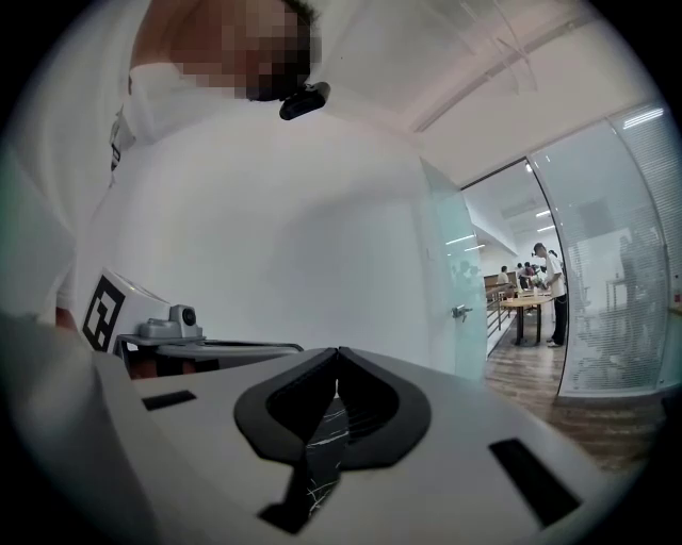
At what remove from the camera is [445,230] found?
126.6 centimetres

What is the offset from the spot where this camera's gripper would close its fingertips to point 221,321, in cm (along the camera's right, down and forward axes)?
(-43.9, 13.6, 38.8)

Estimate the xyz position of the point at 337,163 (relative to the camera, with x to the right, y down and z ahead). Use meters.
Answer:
(-0.032, -0.662, 0.884)

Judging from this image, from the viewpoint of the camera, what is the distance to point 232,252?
0.558 meters

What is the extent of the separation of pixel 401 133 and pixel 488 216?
6.053 feet

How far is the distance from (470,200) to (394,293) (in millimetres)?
1989

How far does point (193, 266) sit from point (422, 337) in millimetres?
1277

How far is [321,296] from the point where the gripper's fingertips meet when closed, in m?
0.602

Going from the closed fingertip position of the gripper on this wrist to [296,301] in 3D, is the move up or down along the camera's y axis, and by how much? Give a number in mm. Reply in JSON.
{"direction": "down", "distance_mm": 77}

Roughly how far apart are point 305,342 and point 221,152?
100.1 cm

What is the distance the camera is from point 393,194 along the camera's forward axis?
1060mm

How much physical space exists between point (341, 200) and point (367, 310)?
1.979 feet

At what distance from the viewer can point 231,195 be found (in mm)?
586

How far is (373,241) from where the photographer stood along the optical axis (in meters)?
0.895

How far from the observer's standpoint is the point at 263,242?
0.622 m

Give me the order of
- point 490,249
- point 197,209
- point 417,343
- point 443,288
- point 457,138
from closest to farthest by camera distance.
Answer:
1. point 197,209
2. point 417,343
3. point 443,288
4. point 457,138
5. point 490,249

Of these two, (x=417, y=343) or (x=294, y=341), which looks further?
(x=417, y=343)

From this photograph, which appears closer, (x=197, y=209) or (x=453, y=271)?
(x=197, y=209)

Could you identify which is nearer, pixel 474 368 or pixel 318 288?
pixel 318 288

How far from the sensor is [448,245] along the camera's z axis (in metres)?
1.240

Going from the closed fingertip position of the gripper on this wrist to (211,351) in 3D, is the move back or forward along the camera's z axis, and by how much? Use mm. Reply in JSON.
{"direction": "back", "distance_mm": 28}

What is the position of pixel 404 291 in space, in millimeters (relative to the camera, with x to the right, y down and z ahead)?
(378, 126, 942)

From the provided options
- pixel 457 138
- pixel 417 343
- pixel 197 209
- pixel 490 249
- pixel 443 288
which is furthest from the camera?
pixel 490 249

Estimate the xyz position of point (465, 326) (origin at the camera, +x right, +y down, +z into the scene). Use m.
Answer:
(1.062, 0.484, 1.155)

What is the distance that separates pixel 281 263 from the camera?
64.4 cm

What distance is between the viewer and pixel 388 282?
89.2 centimetres

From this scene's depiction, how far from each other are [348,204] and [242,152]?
63.7cm
